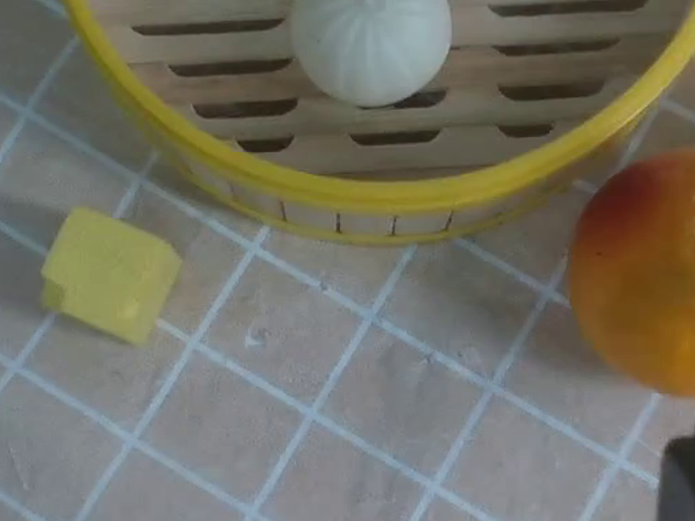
Find the distance between the point at (x=129, y=19) and the camera. (Unit: centimeters)
40.1cm.
Guess how far the point at (x=232, y=492) is from the lens. (Unit: centimeters)
42.8cm.
What's the z-distance of the point at (x=503, y=70) from the camera? (Unit: centimeters)
41.1cm.
Tell me the distance from the camera to the point at (x=398, y=206). (Unit: centimeters)
38.1cm.
What's the distance to the point at (x=143, y=302) from the camera position? (Unit: centimeters)
40.3cm.
Distance of the point at (x=232, y=492) relative to the point at (x=398, y=206)? (Unit: centimeters)
12.1cm.
